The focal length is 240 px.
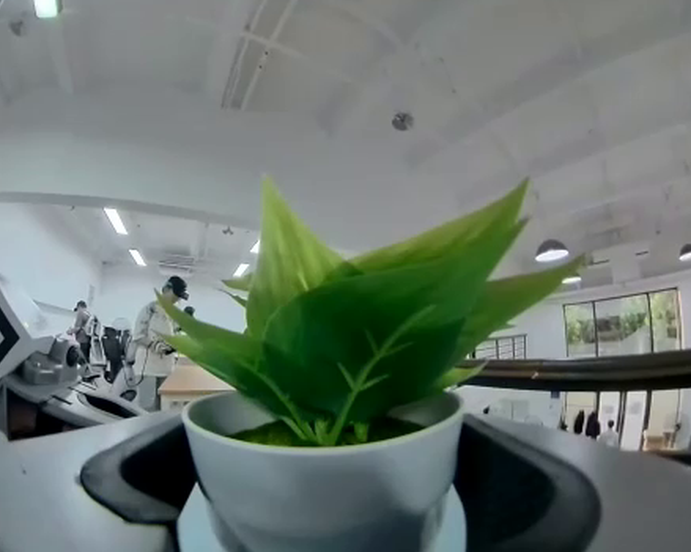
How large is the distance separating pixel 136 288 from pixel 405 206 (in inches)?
276.26

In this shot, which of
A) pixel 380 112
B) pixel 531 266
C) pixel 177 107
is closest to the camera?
pixel 177 107

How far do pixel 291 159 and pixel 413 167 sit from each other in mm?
1998

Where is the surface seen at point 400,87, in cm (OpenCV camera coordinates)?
(63.1, -208.2, 226.0)

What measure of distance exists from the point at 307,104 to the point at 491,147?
2.591 meters

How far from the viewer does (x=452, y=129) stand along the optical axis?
281.6 centimetres

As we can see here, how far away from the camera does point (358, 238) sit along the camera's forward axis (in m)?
2.879

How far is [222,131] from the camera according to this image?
78.31 inches

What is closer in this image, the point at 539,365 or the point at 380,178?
the point at 539,365

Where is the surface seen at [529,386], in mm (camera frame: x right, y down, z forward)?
(483, 271, 494)

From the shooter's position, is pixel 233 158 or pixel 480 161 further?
pixel 480 161

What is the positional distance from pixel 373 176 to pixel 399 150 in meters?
0.595

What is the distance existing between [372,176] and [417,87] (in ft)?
4.027

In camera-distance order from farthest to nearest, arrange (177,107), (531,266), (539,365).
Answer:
1. (531,266)
2. (177,107)
3. (539,365)

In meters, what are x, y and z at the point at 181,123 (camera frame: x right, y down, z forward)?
(-1.494, -1.486, 1.753)

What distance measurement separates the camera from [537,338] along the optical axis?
539.2 cm

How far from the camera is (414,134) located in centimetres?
293.0

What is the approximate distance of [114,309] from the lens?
4.701 meters

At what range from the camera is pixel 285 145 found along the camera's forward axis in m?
2.384

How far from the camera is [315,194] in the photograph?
2.564 m

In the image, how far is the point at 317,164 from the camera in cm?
260.2

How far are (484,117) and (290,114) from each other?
7.806 feet

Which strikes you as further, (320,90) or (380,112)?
(380,112)
